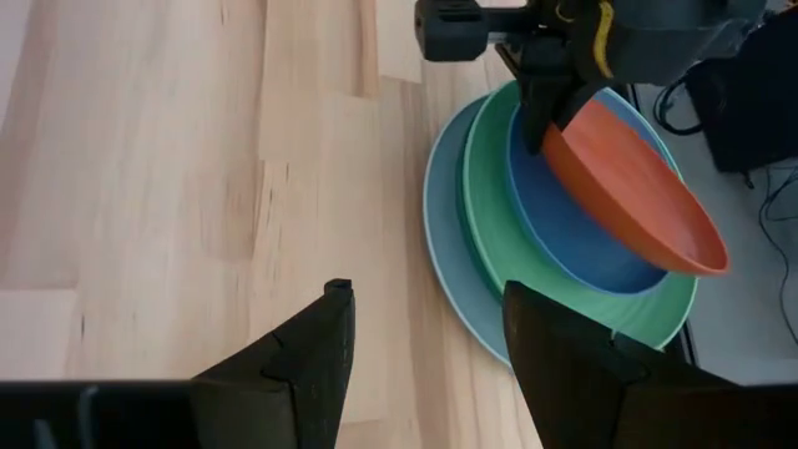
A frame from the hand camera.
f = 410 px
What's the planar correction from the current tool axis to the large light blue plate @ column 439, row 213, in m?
right: 0.022 metres; down: 0.044 metres

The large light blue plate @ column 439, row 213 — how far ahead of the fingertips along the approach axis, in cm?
19.8 centimetres

